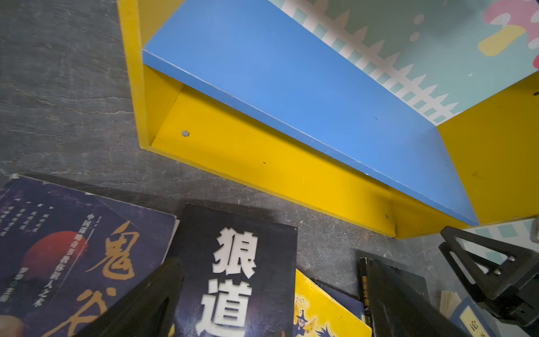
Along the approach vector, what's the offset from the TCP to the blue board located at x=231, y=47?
About 15.0 centimetres
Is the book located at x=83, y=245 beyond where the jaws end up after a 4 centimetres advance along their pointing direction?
Yes
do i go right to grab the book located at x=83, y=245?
No
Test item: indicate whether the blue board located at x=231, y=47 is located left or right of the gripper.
Left
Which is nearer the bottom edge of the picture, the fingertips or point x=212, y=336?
Point x=212, y=336
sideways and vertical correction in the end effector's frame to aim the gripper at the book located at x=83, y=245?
Left 16.8 centimetres / down 4.9 centimetres
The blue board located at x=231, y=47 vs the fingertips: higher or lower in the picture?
Higher
